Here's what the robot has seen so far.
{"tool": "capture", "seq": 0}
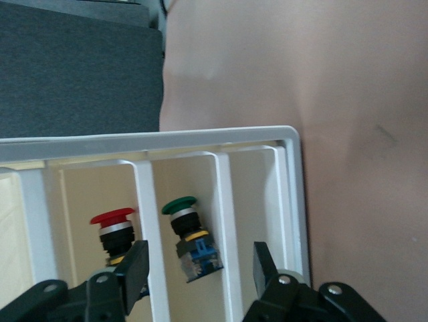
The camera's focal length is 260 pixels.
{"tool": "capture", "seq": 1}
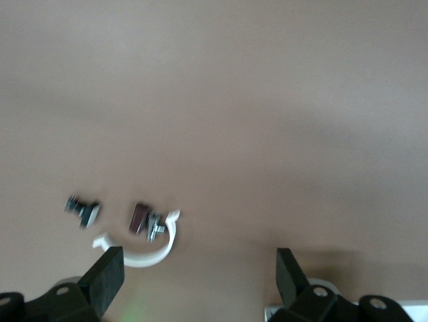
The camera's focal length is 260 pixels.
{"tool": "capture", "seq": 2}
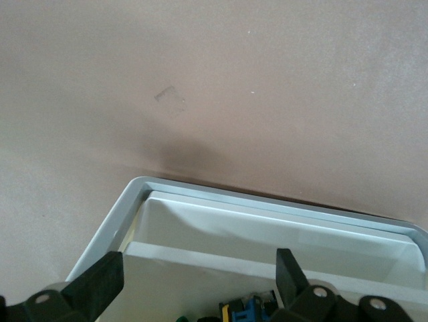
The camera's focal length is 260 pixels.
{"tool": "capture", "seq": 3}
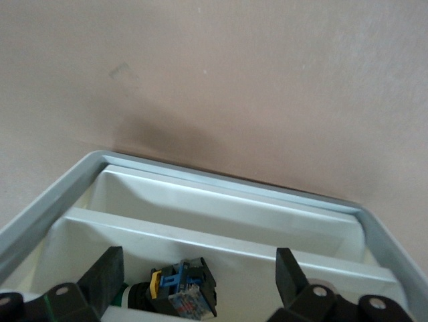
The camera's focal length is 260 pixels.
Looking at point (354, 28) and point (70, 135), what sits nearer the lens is point (354, 28).
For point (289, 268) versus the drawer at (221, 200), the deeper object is the drawer at (221, 200).
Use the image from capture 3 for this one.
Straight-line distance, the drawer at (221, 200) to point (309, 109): 11.3cm.
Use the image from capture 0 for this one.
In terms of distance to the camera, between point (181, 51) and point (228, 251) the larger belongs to point (181, 51).
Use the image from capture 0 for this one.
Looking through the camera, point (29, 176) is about 15.1cm away.
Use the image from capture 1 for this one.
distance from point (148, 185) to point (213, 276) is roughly 26.2cm
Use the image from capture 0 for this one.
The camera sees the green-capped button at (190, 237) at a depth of 24.4cm.
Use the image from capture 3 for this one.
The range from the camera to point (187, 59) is 21.2cm.
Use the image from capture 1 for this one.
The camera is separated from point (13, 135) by 49.1cm.
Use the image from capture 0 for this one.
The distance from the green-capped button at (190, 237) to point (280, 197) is 9.4cm.
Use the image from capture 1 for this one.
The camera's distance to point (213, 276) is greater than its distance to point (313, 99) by 13.0cm.
